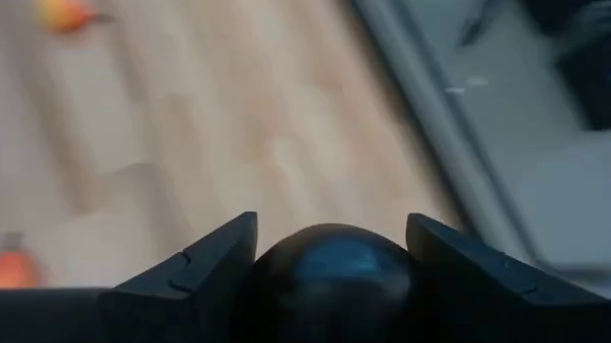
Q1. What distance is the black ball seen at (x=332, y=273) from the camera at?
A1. 76 mm

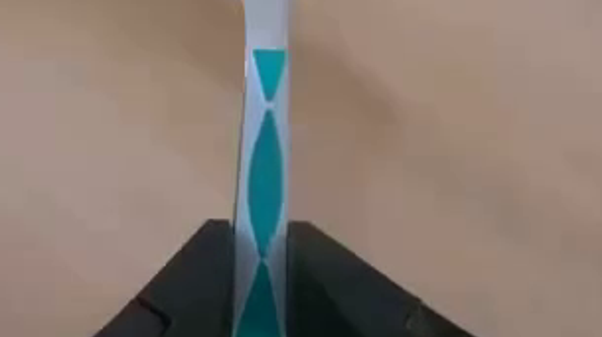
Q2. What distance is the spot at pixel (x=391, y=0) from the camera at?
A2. 184 mm

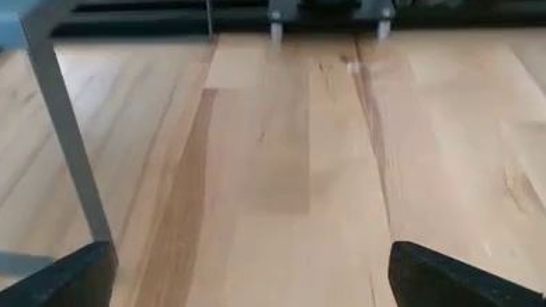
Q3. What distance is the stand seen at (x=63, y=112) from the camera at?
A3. 180 mm

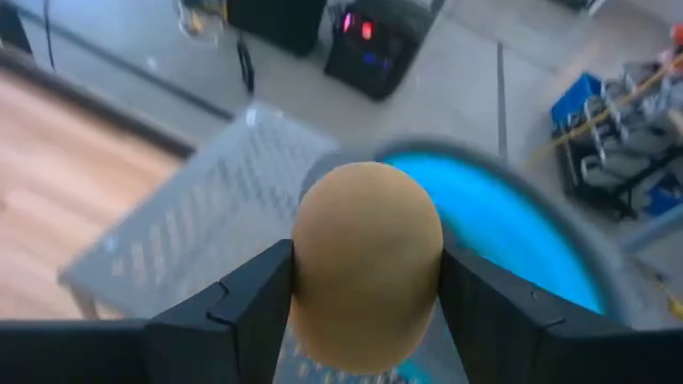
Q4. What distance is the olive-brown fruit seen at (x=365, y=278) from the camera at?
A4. 89 mm

